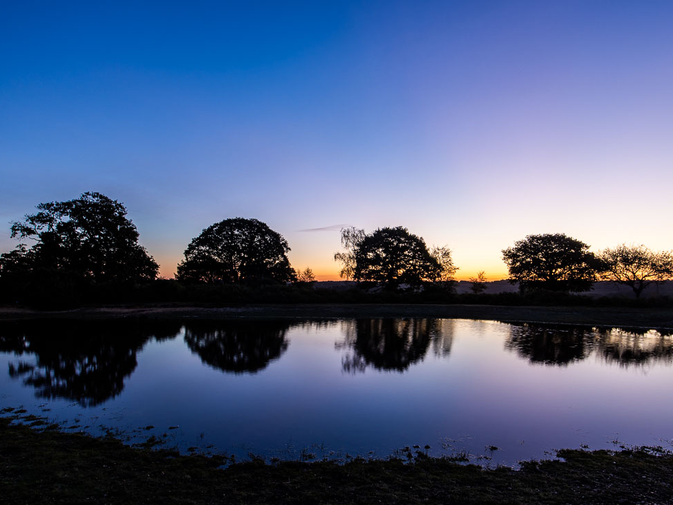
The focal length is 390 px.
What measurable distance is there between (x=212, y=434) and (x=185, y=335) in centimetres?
2017

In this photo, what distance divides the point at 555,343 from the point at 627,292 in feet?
142

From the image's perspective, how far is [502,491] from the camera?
240 inches

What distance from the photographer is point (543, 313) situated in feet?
133

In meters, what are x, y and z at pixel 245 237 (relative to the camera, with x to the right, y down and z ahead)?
(-14.31, -2.38, 60.52)

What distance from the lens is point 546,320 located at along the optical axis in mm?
37848

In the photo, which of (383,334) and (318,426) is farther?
(383,334)

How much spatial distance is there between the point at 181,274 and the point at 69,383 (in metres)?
48.7

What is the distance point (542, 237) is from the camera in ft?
196

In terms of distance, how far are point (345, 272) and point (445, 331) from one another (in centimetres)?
3337

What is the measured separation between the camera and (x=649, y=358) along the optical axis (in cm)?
1961

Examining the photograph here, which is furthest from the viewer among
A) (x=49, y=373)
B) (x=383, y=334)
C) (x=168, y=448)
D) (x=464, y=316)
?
(x=464, y=316)

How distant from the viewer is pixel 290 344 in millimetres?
23842

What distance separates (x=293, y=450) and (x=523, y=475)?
439cm

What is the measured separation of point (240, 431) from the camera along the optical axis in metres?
9.40

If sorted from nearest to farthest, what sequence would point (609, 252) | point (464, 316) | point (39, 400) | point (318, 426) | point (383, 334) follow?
point (318, 426), point (39, 400), point (383, 334), point (464, 316), point (609, 252)

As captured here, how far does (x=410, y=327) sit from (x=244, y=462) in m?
26.8

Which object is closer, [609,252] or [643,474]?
[643,474]

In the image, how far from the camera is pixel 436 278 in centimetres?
6062

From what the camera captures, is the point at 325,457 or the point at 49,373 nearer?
the point at 325,457

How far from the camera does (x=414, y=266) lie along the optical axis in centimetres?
5999

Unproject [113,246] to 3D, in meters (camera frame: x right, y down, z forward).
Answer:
(-29.78, -0.75, 51.41)

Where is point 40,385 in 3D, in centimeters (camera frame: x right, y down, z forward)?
(-1051, 474, 1362)
